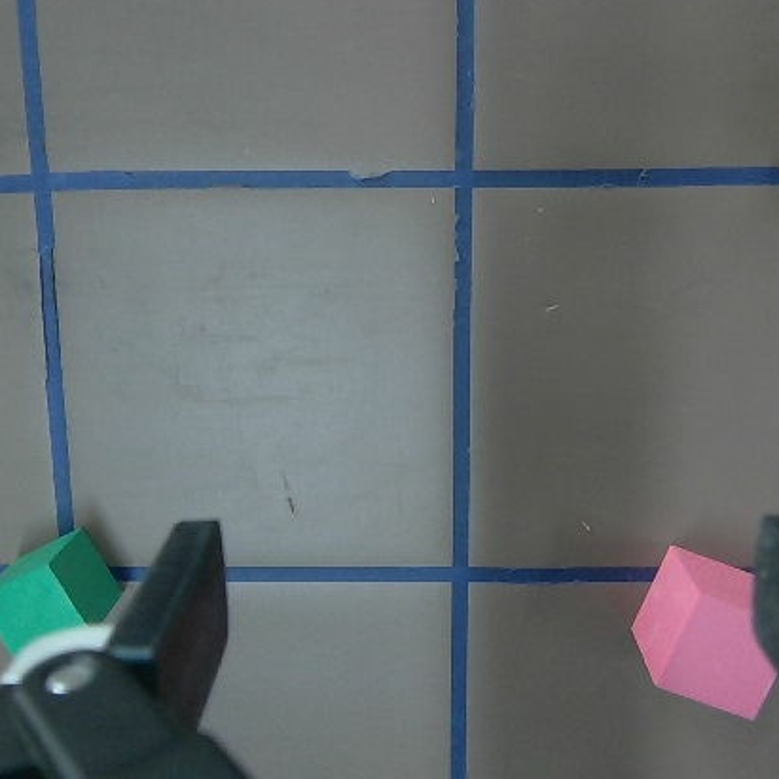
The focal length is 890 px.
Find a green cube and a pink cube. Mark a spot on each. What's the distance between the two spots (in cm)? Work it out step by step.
Green cube: pixel (57, 588), depth ≈ 48.2 cm
Pink cube: pixel (694, 632), depth ≈ 46.9 cm
Difference in the image plane ≈ 34.3 cm
Depth difference = 48.2 - 46.9 = 1.3 cm
Distance = sqrt(difference in the image plane^2 + depth difference^2) = sqrt(34.3^2 + 1.3^2) = 34.3 cm
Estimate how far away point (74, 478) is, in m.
0.529
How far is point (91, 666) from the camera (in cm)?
10.1
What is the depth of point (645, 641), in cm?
51.5
